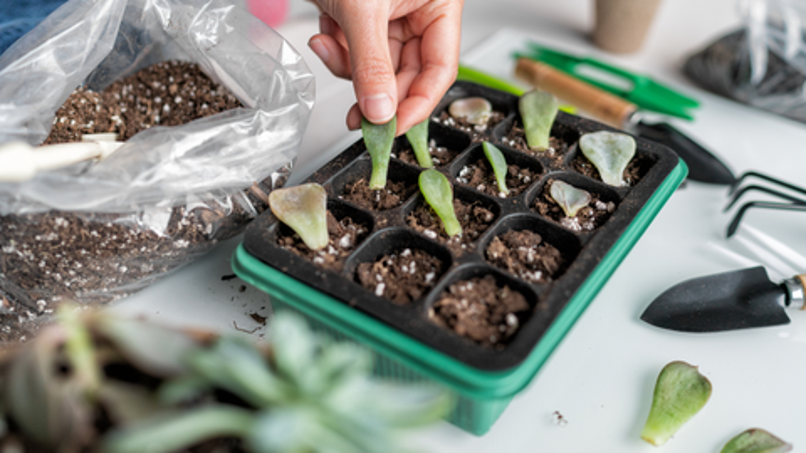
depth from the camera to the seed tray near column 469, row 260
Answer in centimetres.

26.1 cm

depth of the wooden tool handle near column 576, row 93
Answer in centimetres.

41.0 cm

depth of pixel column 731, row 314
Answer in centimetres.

28.8 cm

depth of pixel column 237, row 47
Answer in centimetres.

31.4 cm

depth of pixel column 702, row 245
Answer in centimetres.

33.2 cm

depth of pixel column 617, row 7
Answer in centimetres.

45.8 cm

